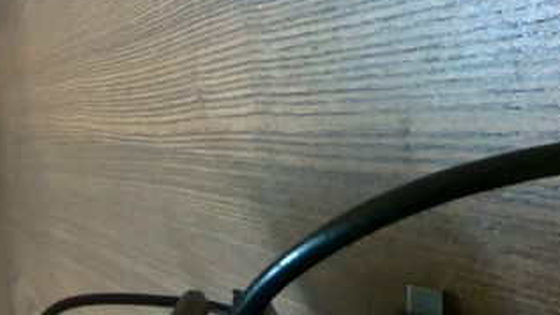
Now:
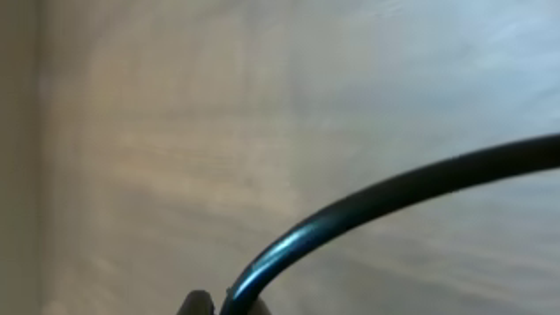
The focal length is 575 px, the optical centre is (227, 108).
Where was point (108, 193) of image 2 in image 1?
[56, 150]
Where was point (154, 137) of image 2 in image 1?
[94, 76]
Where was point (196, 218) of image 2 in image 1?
[146, 157]
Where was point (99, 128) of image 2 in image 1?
[40, 80]
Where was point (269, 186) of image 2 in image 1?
[220, 102]
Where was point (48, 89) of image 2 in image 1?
out of view
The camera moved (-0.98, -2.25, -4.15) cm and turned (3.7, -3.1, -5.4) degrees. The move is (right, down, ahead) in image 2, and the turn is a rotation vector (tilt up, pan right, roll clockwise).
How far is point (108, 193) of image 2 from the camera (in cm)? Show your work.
In image 1: (56, 150)
Lens distortion: small
Corrected for the turn = (56, 150) rotated by (-3.7, 3.1, 5.4) degrees = (84, 172)
Shift in x = 84 - 108 = -24 px
Pixels from centre = 84 - 227 = -143 px
Depth = (focal length · move right - pixels from centre · move ahead) / shift = (575 · (-0.98) - (-143) · (-4.15)) / (-24) = (-563.5 - 593.45) / (-24) = -1156.95 / (-24) = 48.2 cm
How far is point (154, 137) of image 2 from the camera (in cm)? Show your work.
In image 1: (94, 76)
Lens distortion: small
Corrected for the turn = (94, 76) rotated by (-3.7, 3.1, 5.4) degrees = (128, 103)
Shift in y = 103 - 137 = -34 px
Pixels from centre = 103 - 108 = -5 px
Depth = (focal length · move down - pixels from centre · move ahead) / shift = (575 · (-2.25) - (-5) · (-4.15)) / (-34) = (-1293.75 - 20.75) / (-34) = -1314.5 / (-34) = 38.7 cm
